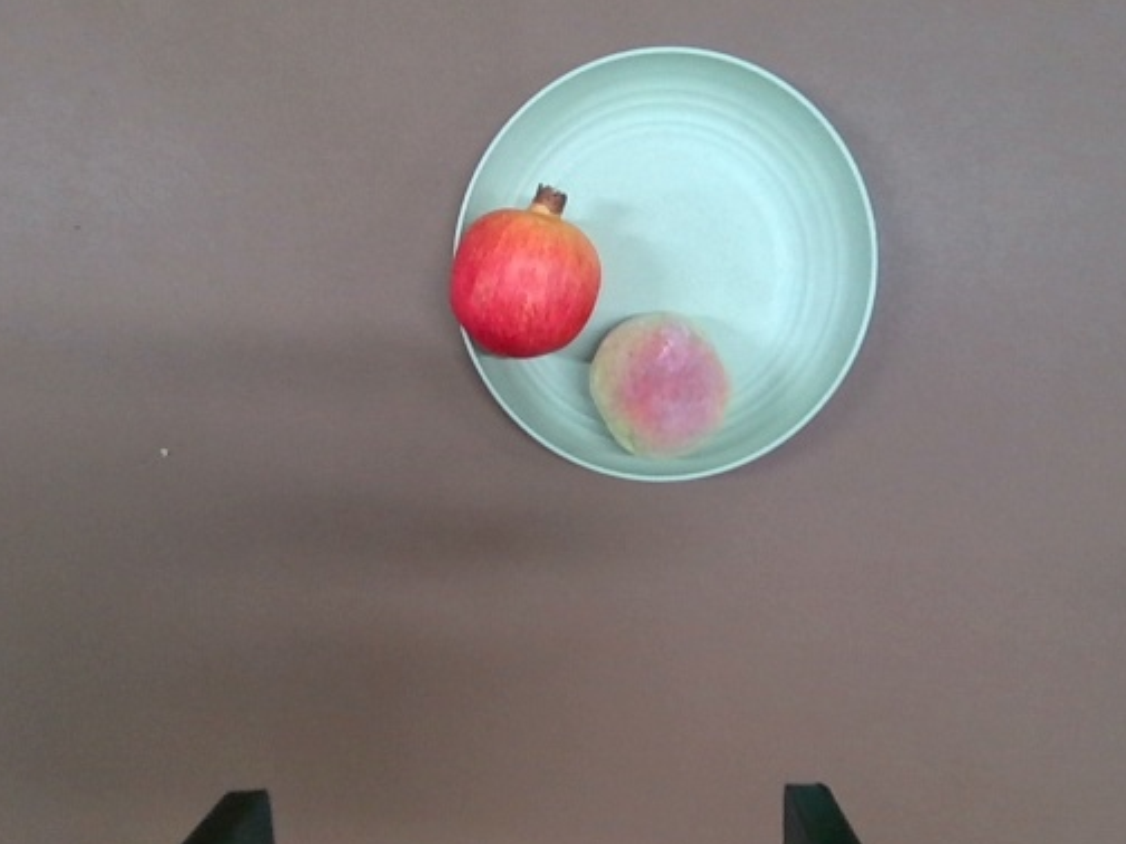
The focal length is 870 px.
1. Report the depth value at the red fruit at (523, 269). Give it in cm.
Looks like 43.8 centimeters.
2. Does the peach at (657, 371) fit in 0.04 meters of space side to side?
No.
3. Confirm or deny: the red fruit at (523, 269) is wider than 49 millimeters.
Yes.
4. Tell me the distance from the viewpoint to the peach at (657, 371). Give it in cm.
The camera is 44.4 centimeters from the peach at (657, 371).
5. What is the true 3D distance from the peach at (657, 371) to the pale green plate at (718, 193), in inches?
About 4.2 inches.
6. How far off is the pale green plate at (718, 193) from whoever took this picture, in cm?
Around 46.6 centimeters.
